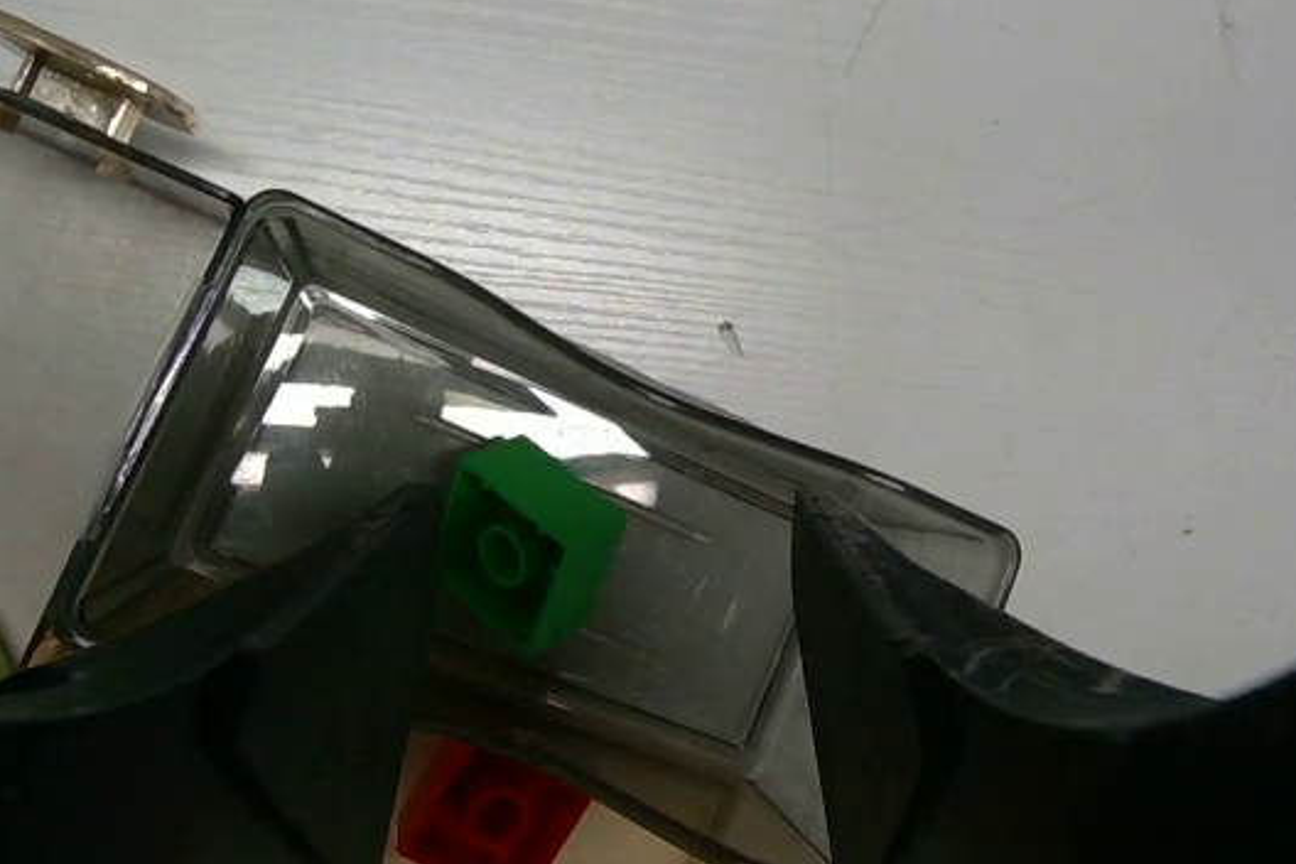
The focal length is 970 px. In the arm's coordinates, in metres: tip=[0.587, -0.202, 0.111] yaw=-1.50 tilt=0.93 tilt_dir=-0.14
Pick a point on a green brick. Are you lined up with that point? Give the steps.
Green brick: pixel (526, 541)
Where the gripper would land if lowered straight down: (556, 487)
Error right in the picture ≈ -0.007 m
Error up in the picture ≈ -0.011 m
Picture right, in the arm's axes = (cos(yaw), sin(yaw)) = (cos(-1.50), sin(-1.50)) = (0.071, -0.997)
Picture up, in the arm's axes = (-sin(yaw), cos(yaw)) = (0.997, 0.071)
Move = error right × picture right + error up × picture up = -0.007 × (0.071, -0.997) + (-0.011) × (0.997, 0.071) = (-0.011, 0.006) m
Goal = tip + move = (0.587, -0.202) + (-0.011, 0.006) = (0.576, -0.196) m
Length of the move = √((-0.011)² + 0.006²) = 0.013 m
Lined up (within 0.02 m)? 0.013 < 0.02, so yes
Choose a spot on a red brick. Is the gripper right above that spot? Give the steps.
Red brick: pixel (494, 823)
Where the gripper would land if lowered straight down: (556, 487)
Error right in the picture ≈ -0.010 m
Error up in the picture ≈ -0.078 m
Picture right, in the arm's axes = (cos(yaw), sin(yaw)) = (cos(-1.50), sin(-1.50)) = (0.071, -0.997)
Picture up, in the arm's axes = (-sin(yaw), cos(yaw)) = (0.997, 0.071)
Move = error right × picture right + error up × picture up = -0.010 × (0.071, -0.997) + (-0.078) × (0.997, 0.071) = (-0.078, 0.004) m
Goal = tip + move = (0.587, -0.202) + (-0.078, 0.004) = (0.509, -0.198) m
Length of the move = √((-0.078)² + 0.004²) = 0.078 m
Lined up (within 0.02 m)? 0.078 ≥ 0.02, so no
